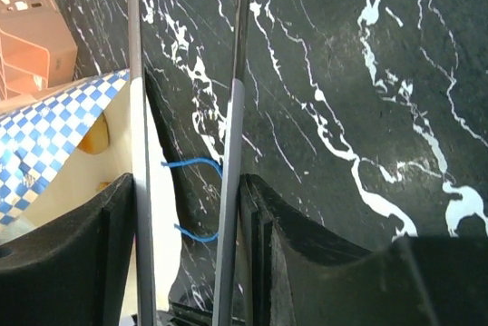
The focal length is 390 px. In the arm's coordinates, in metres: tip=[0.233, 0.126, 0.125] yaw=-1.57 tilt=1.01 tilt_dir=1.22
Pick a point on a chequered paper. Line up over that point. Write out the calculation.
Chequered paper: pixel (28, 138)
Spot straight below the gripper: (369, 101)
Gap right in the picture ≈ -0.291 m
Gap up in the picture ≈ -0.137 m
Picture right, in the arm's axes = (cos(yaw), sin(yaw)) = (cos(-1.57), sin(-1.57)) = (0.001, -1.000)
Picture up, in the arm's axes = (-sin(yaw), cos(yaw)) = (1.000, 0.001)
Move = gap right × picture right + gap up × picture up = -0.291 × (0.001, -1.000) + (-0.137) × (1.000, 0.001) = (-0.137, 0.291) m
Goal = tip + move = (0.233, 0.126) + (-0.137, 0.291) = (0.096, 0.417) m
Distance to move = √((-0.137)² + 0.291²) = 0.322 m
Lined up already (within 0.02 m)? 0.322 ≥ 0.02, so no
